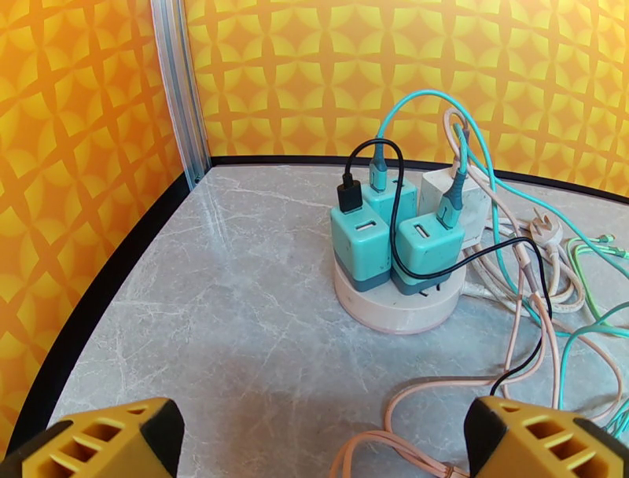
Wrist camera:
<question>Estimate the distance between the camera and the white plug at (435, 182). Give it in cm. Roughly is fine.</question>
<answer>about 21 centimeters</answer>
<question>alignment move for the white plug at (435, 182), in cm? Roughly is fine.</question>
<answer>right by 8 centimeters, up by 3 centimeters</answer>
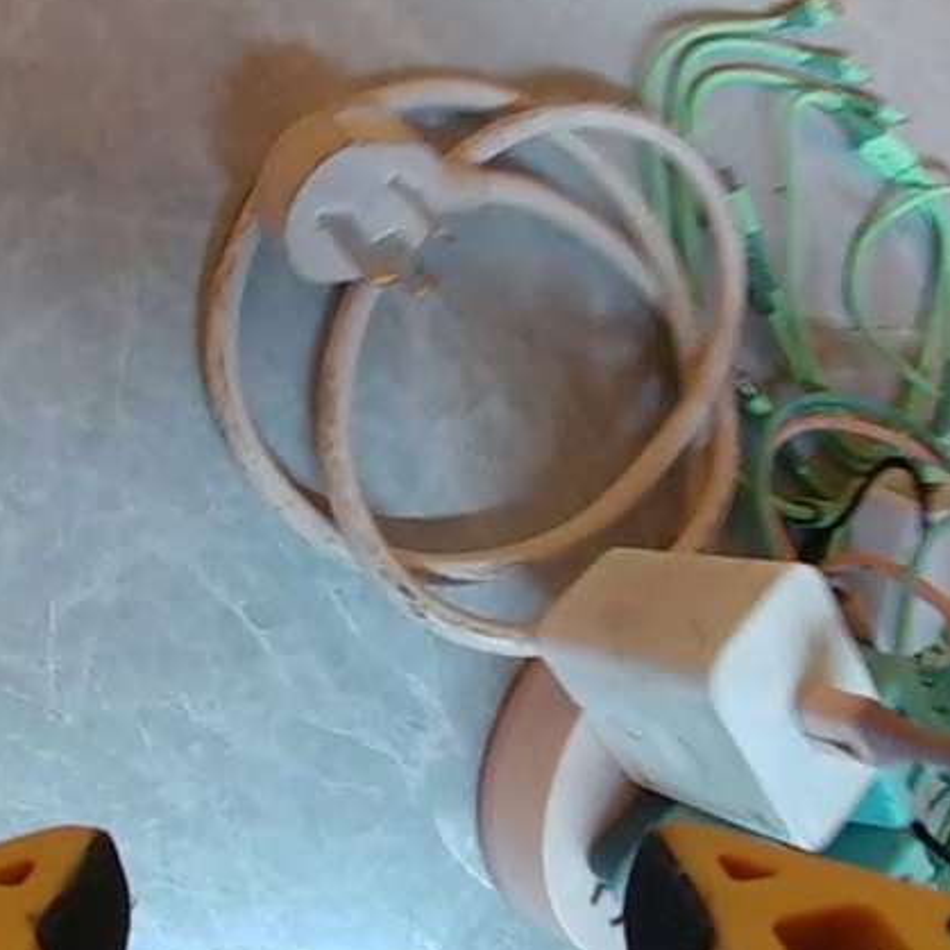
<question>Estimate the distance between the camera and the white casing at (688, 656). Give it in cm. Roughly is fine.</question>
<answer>about 13 centimeters</answer>
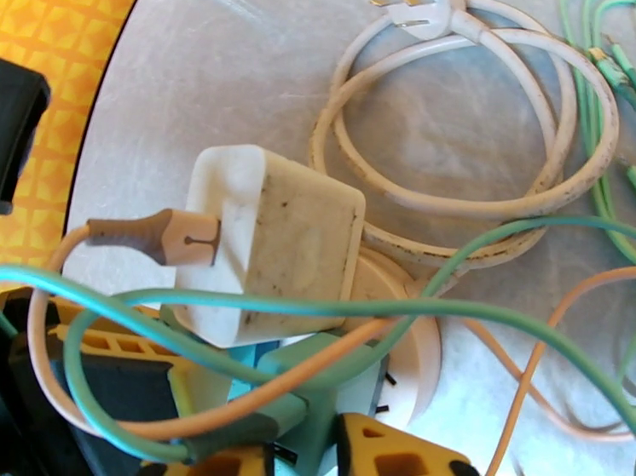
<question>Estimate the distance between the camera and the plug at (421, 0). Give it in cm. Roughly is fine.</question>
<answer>about 13 centimeters</answer>
